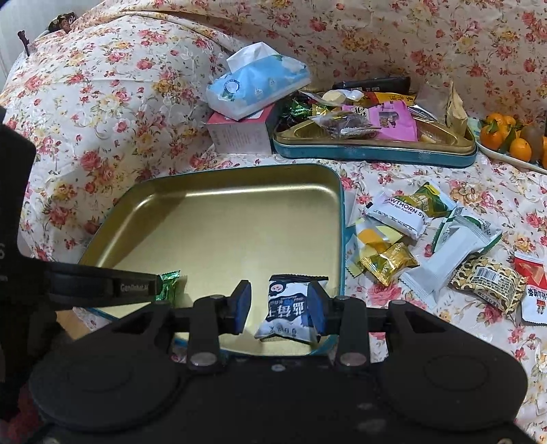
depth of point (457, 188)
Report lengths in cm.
24.6 cm
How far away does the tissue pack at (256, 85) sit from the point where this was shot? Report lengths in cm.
32.7 cm
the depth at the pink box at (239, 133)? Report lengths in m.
0.360 m
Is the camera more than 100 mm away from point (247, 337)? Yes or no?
yes
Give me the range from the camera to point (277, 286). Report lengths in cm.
20.4 cm
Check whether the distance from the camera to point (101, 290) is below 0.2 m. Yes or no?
yes
